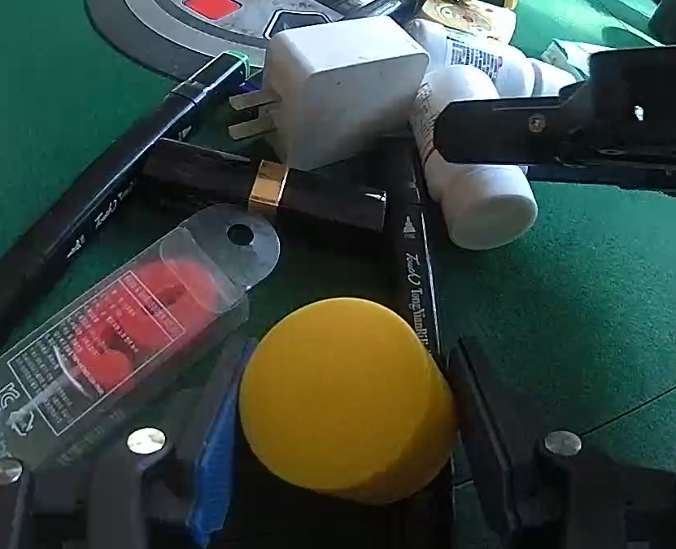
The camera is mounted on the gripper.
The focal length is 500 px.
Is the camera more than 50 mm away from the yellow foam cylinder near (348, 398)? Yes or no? Yes
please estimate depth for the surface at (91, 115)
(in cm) Around 16.8 cm.
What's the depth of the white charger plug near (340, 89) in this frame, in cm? It's roughly 14.7 cm from the lens.
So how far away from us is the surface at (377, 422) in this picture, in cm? The surface at (377, 422) sits about 9.1 cm away.
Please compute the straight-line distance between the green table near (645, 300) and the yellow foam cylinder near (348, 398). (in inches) Just about 5.7 in.
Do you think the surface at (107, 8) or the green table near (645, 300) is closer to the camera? the green table near (645, 300)
